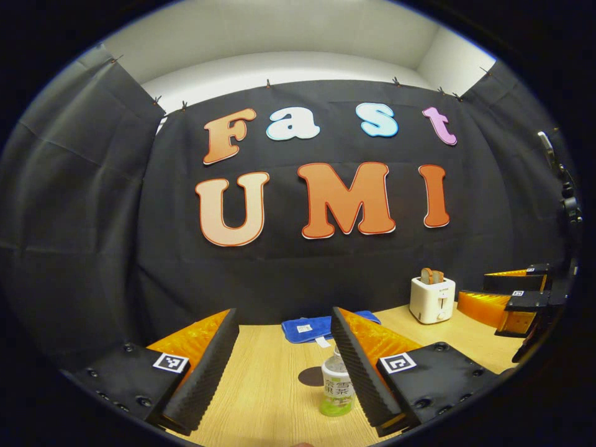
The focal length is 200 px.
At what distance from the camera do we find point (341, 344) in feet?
0.350

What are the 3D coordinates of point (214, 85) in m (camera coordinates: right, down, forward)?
(-0.602, -1.202, 1.054)

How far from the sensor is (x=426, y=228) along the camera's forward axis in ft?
2.347

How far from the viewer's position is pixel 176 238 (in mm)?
723

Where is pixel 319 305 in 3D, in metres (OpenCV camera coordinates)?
(0.086, 0.353, 0.692)

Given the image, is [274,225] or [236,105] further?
[236,105]

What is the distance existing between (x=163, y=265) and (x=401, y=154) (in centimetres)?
117.8

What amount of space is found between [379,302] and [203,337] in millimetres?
789

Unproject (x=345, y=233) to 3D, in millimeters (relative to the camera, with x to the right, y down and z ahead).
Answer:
(172, 41, 703)

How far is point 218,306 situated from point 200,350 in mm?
729

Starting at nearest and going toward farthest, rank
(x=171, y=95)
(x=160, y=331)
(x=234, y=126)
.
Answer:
(x=160, y=331)
(x=234, y=126)
(x=171, y=95)

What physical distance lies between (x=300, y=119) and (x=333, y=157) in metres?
0.303

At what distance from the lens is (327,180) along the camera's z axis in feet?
2.401

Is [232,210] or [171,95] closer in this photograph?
[232,210]

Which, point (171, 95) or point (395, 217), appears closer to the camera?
point (395, 217)

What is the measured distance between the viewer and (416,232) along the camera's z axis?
2.373 feet

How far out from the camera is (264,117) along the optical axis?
0.862m

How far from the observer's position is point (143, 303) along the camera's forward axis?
2.025 ft

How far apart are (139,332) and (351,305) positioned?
2.960 feet

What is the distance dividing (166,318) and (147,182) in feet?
2.529

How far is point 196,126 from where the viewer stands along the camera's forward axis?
888 mm

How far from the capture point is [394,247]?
716 millimetres

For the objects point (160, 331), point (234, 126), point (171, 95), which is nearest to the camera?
point (160, 331)
